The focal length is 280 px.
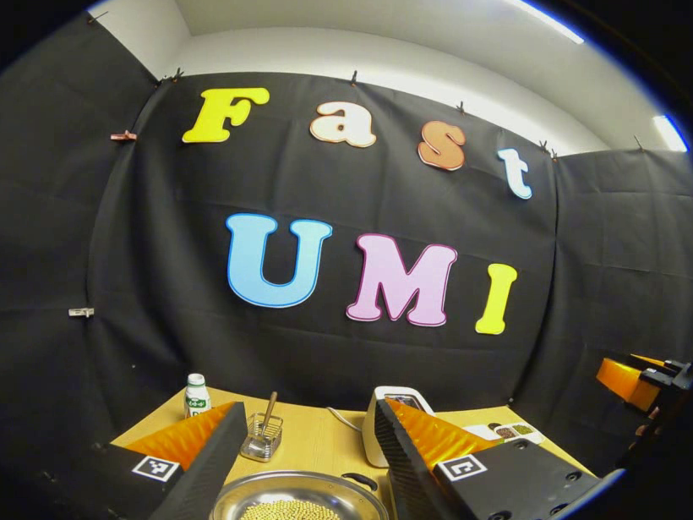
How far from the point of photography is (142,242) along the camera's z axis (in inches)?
28.55

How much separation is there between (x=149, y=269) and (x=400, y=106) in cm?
115.6

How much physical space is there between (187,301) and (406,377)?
800mm

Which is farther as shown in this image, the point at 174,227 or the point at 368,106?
the point at 368,106

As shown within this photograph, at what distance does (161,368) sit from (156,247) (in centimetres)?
48.4

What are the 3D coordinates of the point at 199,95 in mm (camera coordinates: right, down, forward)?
(-565, -795, 799)

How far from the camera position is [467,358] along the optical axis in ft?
2.933

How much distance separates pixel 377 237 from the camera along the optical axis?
86.7 centimetres

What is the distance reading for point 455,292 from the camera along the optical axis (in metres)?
0.895

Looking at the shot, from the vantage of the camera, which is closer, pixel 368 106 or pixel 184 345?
pixel 184 345

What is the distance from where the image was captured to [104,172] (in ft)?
2.089

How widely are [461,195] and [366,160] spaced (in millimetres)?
378

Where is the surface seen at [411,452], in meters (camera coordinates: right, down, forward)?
(0.029, 0.083, 0.077)

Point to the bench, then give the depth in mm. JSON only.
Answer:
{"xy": [311, 449], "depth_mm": 502}

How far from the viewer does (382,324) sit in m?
0.851

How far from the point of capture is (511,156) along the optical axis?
97.9cm

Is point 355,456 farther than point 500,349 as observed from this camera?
No

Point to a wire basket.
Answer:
(262,439)

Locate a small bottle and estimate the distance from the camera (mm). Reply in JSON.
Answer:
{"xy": [196, 396], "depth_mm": 439}

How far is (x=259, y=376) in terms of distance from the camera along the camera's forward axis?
0.776m
